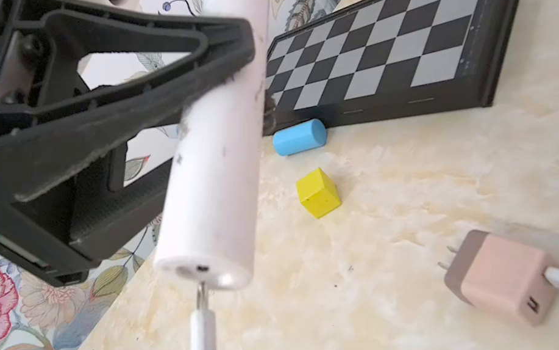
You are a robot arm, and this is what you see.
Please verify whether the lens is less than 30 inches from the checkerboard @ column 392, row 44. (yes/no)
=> Yes.
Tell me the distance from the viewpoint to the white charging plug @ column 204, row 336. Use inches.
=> 3.4 inches.
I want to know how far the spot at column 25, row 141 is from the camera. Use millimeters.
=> 88 millimeters.
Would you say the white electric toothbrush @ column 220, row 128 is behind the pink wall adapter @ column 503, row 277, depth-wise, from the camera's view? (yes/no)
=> No.
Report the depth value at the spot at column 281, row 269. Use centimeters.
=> 41.7 centimeters.
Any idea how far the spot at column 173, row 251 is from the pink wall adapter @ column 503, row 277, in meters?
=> 0.236 meters.
